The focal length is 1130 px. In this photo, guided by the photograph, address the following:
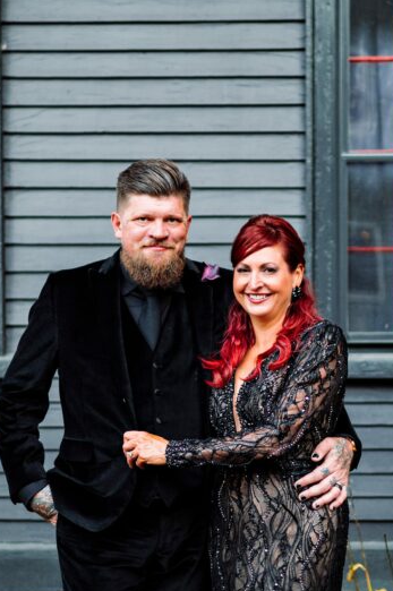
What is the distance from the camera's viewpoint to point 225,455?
3107 mm

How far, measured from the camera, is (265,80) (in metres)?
5.89

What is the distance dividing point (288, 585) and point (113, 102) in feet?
11.1

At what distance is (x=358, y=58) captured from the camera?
5996 millimetres

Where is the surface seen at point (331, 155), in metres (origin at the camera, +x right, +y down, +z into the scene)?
(0.69, -0.71, 5.85)

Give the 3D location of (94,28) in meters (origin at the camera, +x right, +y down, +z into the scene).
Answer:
(-0.52, -1.35, 5.93)

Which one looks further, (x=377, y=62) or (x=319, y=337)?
(x=377, y=62)

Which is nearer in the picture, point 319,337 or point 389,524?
point 319,337

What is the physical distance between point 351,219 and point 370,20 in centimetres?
103

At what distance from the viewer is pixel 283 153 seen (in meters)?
5.87

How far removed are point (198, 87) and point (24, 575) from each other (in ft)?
8.71

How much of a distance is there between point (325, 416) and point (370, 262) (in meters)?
2.80

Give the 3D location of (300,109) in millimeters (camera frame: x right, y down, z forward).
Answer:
(531, -943, 5880)

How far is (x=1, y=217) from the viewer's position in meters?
5.88

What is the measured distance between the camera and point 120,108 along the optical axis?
19.4 feet

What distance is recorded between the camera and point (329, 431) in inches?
131

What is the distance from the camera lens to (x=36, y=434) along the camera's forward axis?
3.73m

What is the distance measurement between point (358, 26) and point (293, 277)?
312 cm

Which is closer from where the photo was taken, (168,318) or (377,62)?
(168,318)

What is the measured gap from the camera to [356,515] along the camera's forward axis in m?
5.75

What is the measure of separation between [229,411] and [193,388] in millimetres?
197
